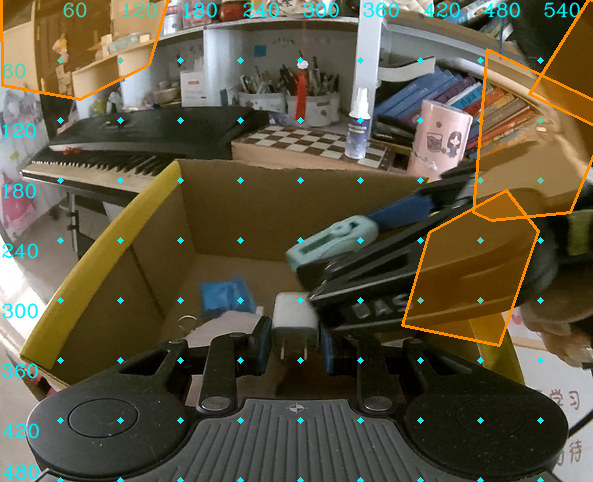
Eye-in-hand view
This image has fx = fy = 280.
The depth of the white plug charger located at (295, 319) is 0.12 m.
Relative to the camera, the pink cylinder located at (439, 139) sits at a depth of 0.36 m.
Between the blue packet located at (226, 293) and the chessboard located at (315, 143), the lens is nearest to the blue packet.
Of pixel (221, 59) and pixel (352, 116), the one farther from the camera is pixel (221, 59).
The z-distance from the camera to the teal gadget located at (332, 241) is 0.18 m.
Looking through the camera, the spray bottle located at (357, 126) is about 0.38 m away.
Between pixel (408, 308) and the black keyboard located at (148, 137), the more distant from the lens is the black keyboard located at (148, 137).
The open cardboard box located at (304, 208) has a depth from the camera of 0.25 m.
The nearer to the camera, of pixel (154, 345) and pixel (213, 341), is pixel (213, 341).
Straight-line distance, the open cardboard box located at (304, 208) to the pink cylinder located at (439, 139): 0.27 m.
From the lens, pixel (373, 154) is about 0.45 m away.
